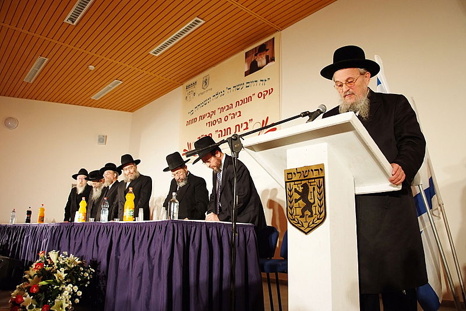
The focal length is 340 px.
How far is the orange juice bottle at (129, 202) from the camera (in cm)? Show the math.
Endpoints: (129, 187), (129, 221)
Physical size ≈ 33.2 cm
Size in the image = 221 - 187 = 34 px
Distance = focal length × physical size / size in the image = 340 × 33.2 / 34 = 332.0 cm
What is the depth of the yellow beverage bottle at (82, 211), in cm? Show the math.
Endpoints: (82, 197), (80, 222)
Physical size ≈ 33.3 cm
Size in the image = √((82 - 80)² + (222 - 197)²) = 25 px
Distance = focal length × physical size / size in the image = 340 × 33.3 / 25 = 452.9 cm
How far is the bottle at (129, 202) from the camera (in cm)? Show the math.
Endpoints: (129, 187), (129, 221)
Physical size ≈ 32.9 cm
Size in the image = 221 - 187 = 34 px
Distance = focal length × physical size / size in the image = 340 × 32.9 / 34 = 329.0 cm
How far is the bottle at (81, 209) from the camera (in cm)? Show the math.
Endpoints: (82, 197), (81, 221)
Physical size ≈ 32.7 cm
Size in the image = √((82 - 81)² + (221 - 197)²) = 24 px
Distance = focal length × physical size / size in the image = 340 × 32.7 / 24 = 463.3 cm
